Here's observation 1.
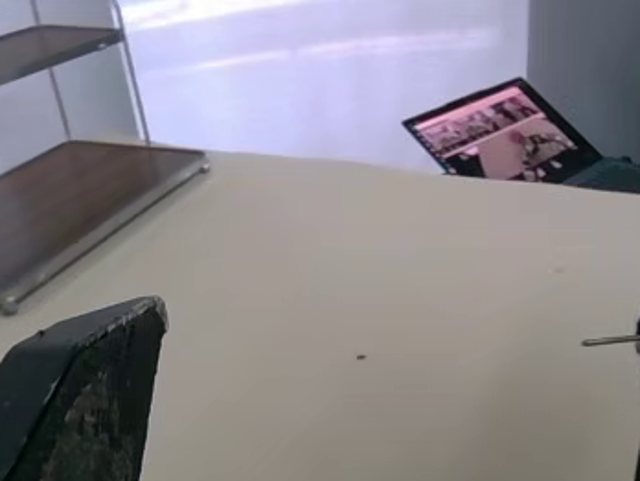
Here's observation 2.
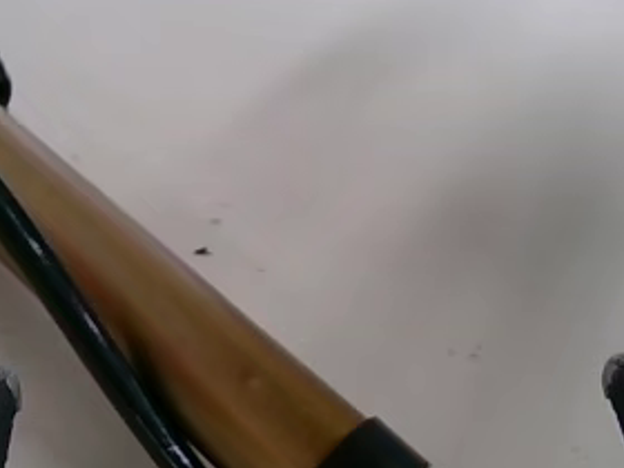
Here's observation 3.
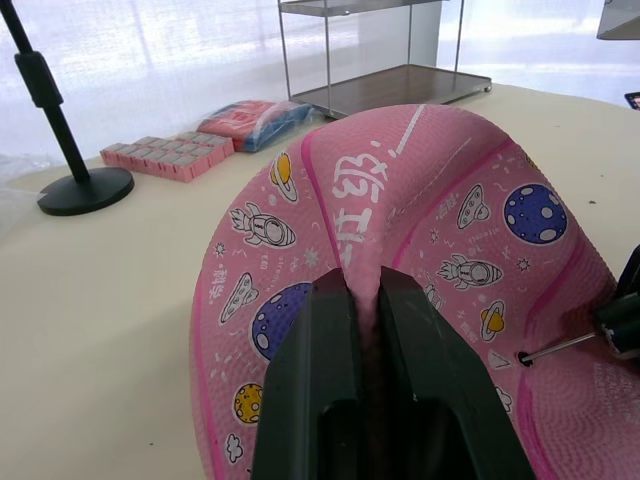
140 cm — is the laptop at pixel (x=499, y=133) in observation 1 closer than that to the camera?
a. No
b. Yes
b. Yes
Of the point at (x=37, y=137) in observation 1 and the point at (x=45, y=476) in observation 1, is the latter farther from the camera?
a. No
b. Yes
a. No
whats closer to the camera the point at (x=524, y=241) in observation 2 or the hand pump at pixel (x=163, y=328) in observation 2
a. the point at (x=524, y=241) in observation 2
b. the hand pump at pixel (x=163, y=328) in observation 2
b. the hand pump at pixel (x=163, y=328) in observation 2
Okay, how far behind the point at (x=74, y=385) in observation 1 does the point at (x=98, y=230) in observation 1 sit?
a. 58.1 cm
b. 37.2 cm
a. 58.1 cm
